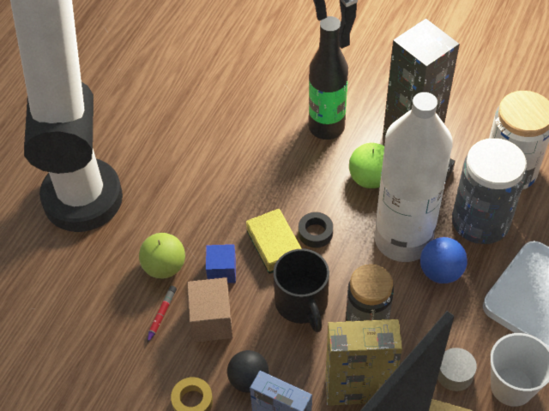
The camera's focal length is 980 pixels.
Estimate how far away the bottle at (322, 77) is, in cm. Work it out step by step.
True size ≈ 5.9 cm
Opposite edges: (309, 77), (347, 77)
Size in the image = 347 − 309 = 38 px
Depth = focal length × true size / size in the image = 980 × 5.9 / 38 = 152.2 cm
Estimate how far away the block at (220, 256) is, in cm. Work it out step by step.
True size ≈ 4.7 cm
Opposite edges: (220, 245), (220, 277)
Size in the image = 277 − 245 = 32 px
Depth = focal length × true size / size in the image = 980 × 4.7 / 32 = 143.9 cm
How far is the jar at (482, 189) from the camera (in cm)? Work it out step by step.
True size ≈ 8.6 cm
Opposite edges: (459, 182), (518, 200)
Size in the image = √((518 − 459)² + (200 − 182)²) = 62 px
Depth = focal length × true size / size in the image = 980 × 8.6 / 62 = 135.9 cm
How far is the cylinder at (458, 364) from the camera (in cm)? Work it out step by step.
True size ≈ 5.7 cm
Opposite edges: (452, 389), (463, 349)
Size in the image = √((463 − 452)² + (389 − 349)²) = 41 px
Depth = focal length × true size / size in the image = 980 × 5.7 / 41 = 136.2 cm
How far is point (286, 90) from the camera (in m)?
1.652
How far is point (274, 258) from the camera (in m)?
1.428
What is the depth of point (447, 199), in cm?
151.5
